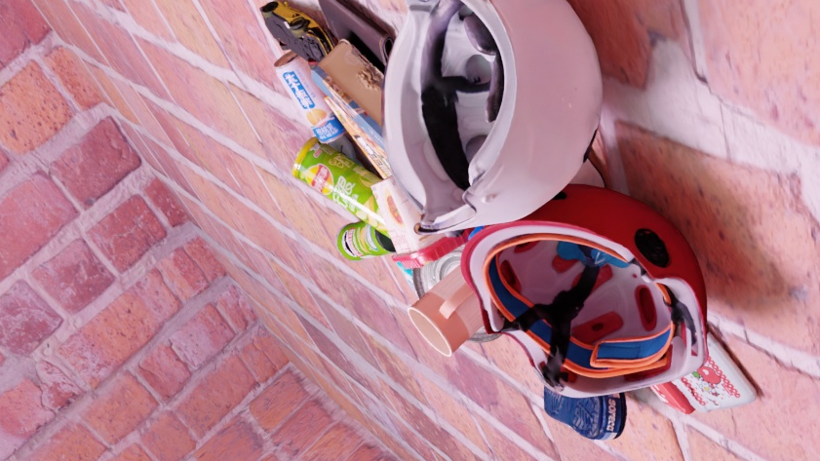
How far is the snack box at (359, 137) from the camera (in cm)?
125.9
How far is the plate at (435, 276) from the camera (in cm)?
132.4
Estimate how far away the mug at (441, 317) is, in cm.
114.8
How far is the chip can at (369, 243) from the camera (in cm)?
150.5
